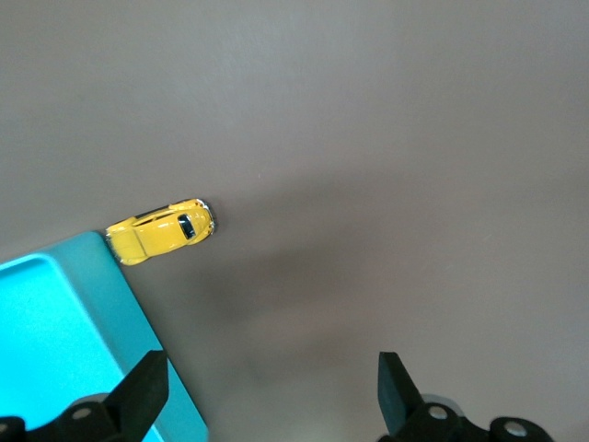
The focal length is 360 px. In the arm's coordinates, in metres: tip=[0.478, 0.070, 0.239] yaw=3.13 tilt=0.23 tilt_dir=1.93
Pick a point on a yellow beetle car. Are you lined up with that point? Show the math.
Yellow beetle car: pixel (179, 225)
Where the gripper would land: (269, 216)
Error right in the picture ≈ -0.092 m
Error up in the picture ≈ 0.002 m
Picture right, in the arm's axes = (cos(yaw), sin(yaw)) = (cos(3.13), sin(3.13)) = (-1.000, 0.012)
Picture up, in the arm's axes = (-sin(yaw), cos(yaw)) = (-0.012, -1.000)
Move = error right · picture right + error up · picture up = -0.092 · (-1.000, 0.012) + 0.002 · (-0.012, -1.000) = (0.092, -0.003) m
New position = tip + move = (0.478, 0.070) + (0.092, -0.003) = (0.570, 0.067) m
Length of the move = √(0.092² + (-0.003)²) = 0.092 m
Lined up (within 0.02 m)? 0.092 ≥ 0.02, so no
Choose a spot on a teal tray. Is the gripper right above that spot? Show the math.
Teal tray: pixel (76, 331)
Where the gripper would land: (269, 216)
Error right in the picture ≈ -0.228 m
Error up in the picture ≈ -0.127 m
Picture right, in the arm's axes = (cos(yaw), sin(yaw)) = (cos(3.13), sin(3.13)) = (-1.000, 0.012)
Picture up, in the arm's axes = (-sin(yaw), cos(yaw)) = (-0.012, -1.000)
Move = error right · picture right + error up · picture up = -0.228 · (-1.000, 0.012) + (-0.127) · (-0.012, -1.000) = (0.230, 0.124) m
New position = tip + move = (0.478, 0.070) + (0.230, 0.124) = (0.708, 0.194) m
Length of the move = √(0.230² + 0.124²) = 0.261 m
Lined up (within 0.02 m)? 0.261 ≥ 0.02, so no
